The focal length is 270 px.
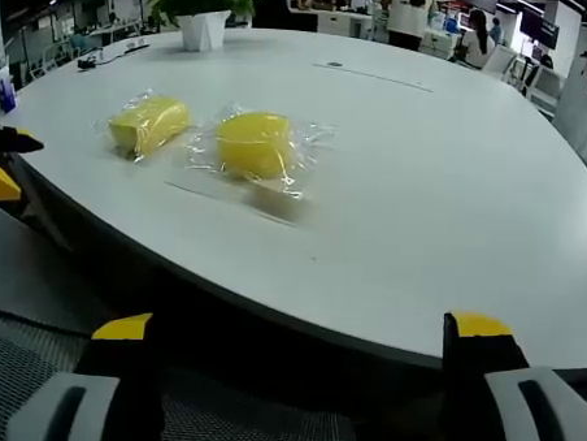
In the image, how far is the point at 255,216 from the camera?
0.23 metres

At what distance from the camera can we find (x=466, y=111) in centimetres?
44.7

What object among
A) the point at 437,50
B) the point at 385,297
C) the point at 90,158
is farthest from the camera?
the point at 437,50

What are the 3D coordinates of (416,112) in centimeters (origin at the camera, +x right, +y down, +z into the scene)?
(20.9, -18.0, 40.5)

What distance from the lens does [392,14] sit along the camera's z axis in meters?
1.95

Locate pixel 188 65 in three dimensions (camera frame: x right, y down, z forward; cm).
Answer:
(-27.3, -39.1, 58.5)

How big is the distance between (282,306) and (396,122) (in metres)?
0.32

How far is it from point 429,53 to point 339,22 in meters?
1.10

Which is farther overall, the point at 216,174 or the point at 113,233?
the point at 216,174

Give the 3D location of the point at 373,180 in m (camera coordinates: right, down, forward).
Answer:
(0.082, -0.041, 0.271)

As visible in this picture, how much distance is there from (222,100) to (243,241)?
29.5cm

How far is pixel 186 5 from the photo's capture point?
1.884 feet

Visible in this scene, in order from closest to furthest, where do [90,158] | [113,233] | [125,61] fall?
[113,233] → [90,158] → [125,61]

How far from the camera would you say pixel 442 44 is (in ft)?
7.45

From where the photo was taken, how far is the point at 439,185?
10.62 inches

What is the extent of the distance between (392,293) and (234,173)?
0.18 meters

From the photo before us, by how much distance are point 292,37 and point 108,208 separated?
3.138 feet

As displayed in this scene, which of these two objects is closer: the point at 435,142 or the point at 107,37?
the point at 435,142

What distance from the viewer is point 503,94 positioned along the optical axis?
24.57 inches

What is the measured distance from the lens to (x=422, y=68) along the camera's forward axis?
664 millimetres

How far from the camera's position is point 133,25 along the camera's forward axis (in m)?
3.53

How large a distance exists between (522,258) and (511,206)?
8.2 cm

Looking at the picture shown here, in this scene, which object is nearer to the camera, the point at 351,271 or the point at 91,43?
the point at 351,271
